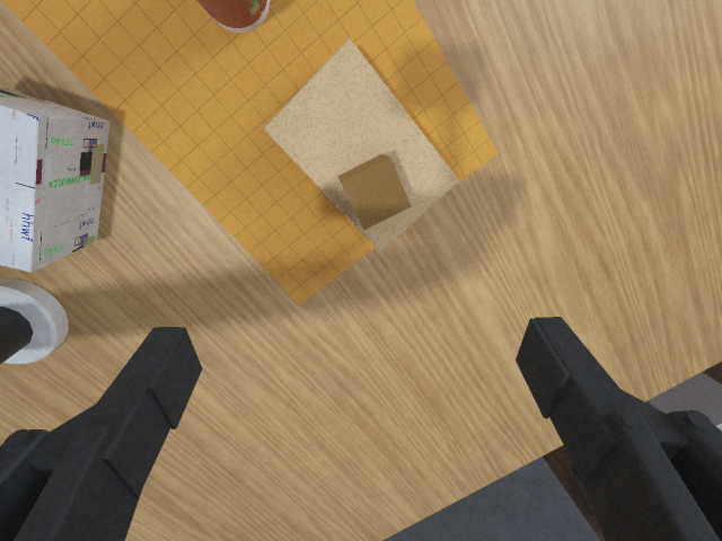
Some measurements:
The camera is separated from the block at [375, 191] by 0.267 m.
The box at [357, 133] appears at a camera distance of 0.289 m.
The depth of the point at [336, 516] is 0.535 m.
The distance from the camera to the point at [563, 15] comes out to 0.324 m.
The block at [375, 191] and the box at [357, 133] are 0.059 m apart.
Looking through the camera, the point at [653, 194] is about 0.400 m away.
The point at [686, 278] appears at a camera distance of 0.447 m.
The scene depth at the point at [262, 68] is 0.312 m.
